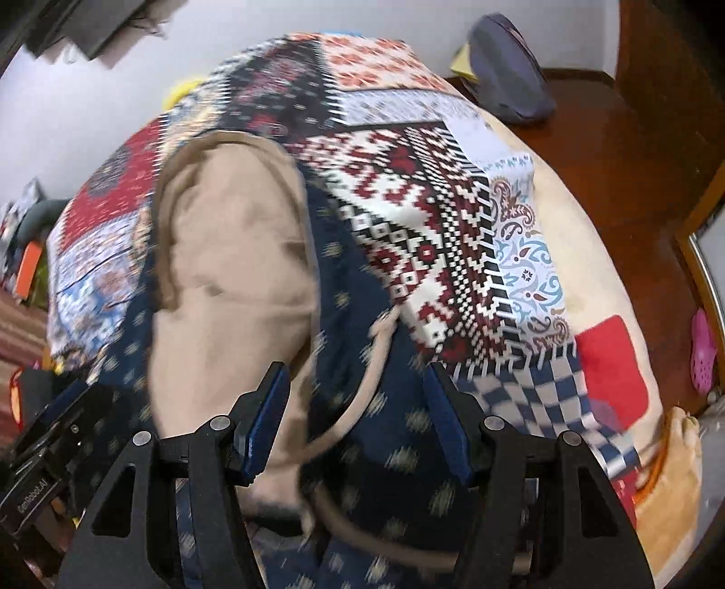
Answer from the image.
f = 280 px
Input: Please report the distance between the lens and the cream mattress. In inches, please. Number only.
Output: 6.6
Input: Along the viewing direction, how far away is the point at 398,117, in inches? Number only.
Output: 7.8
Input: The point at 288,136 is how far from the camera, in inches? Number only.
Output: 7.6
